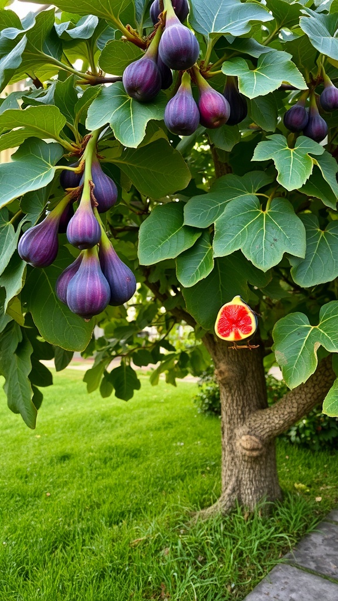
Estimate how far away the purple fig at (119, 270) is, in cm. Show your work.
Opposite edges: (103, 231), (121, 304)
Physical size: about 12.2 cm
Size in pixels = sqrt((121 - 103)^2 + (304 - 231)^2) = 75 px
Focal length: about 460 px
Distance = focal length * physical size / size in pixels = 460 * 12.2 / 75 = 74.8 cm
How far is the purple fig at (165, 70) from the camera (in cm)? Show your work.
Opposite edges: (159, 55), (164, 89)
Physical size: about 6.3 cm
Size in pixels = sqrt((164 - 159)^2 + (89 - 55)^2) = 34 px
Distance = focal length * physical size / size in pixels = 460 * 6.3 / 34 = 85.2 cm
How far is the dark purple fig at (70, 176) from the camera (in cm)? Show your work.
Opposite edges: (74, 162), (74, 187)
Physical size: about 4.6 cm
Size in pixels = 187 - 162 = 25 px
Distance = focal length * physical size / size in pixels = 460 * 4.6 / 25 = 84.6 cm
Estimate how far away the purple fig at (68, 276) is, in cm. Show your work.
Opposite edges: (82, 252), (64, 304)
Physical size: about 9.1 cm
Size in pixels = sqrt((82 - 64)^2 + (304 - 252)^2) = 55 px
Distance = focal length * physical size / size in pixels = 460 * 9.1 / 55 = 76.1 cm
